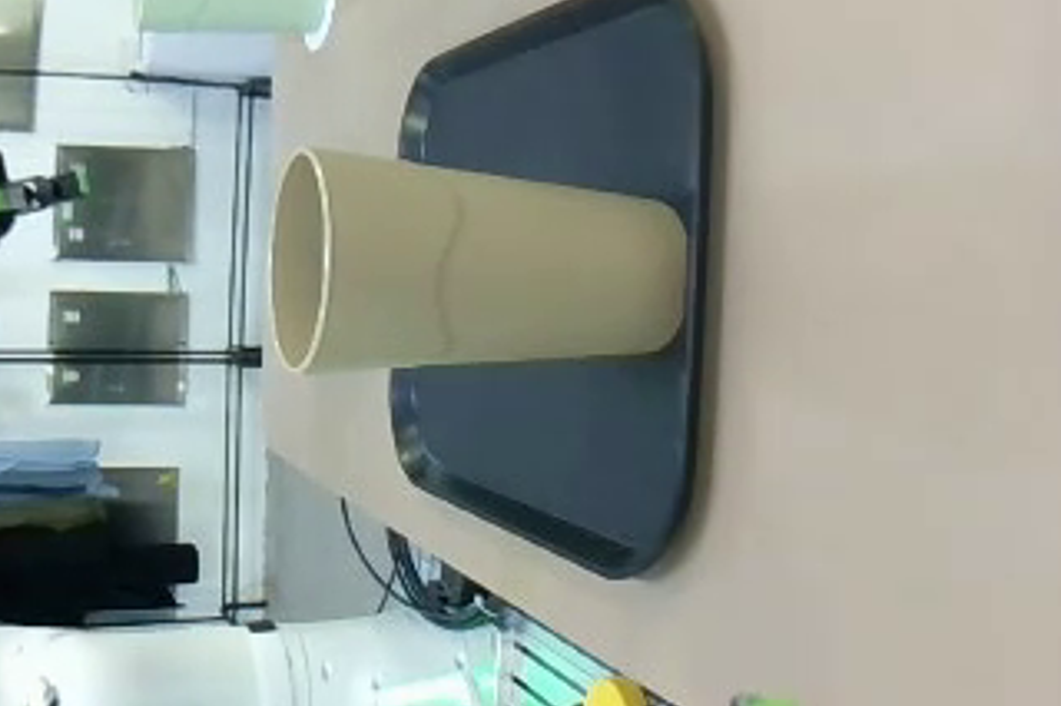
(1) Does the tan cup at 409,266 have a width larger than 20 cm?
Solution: No
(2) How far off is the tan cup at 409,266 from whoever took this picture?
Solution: Around 43 cm
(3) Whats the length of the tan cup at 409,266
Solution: Around 17 cm
